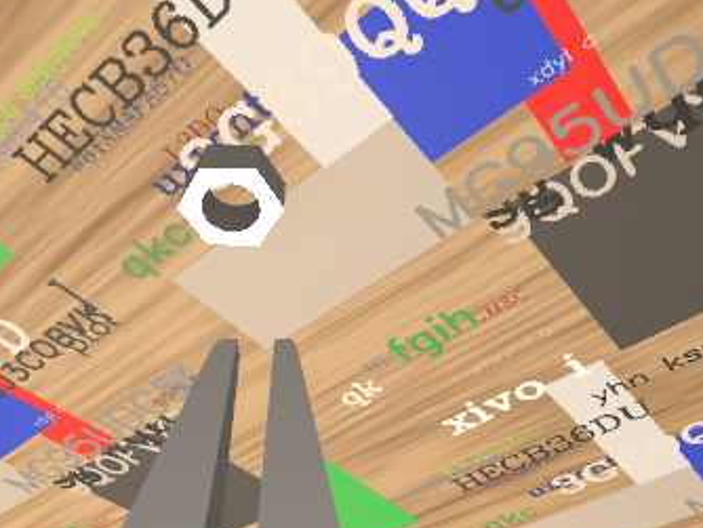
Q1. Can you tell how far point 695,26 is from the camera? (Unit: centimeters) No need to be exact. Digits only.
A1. 15

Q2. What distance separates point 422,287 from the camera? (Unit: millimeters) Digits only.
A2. 198

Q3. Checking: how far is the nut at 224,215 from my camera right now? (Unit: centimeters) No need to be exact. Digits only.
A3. 17

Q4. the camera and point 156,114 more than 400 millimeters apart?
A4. no

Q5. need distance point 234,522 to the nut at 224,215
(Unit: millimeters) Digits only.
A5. 194

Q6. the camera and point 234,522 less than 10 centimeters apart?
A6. no

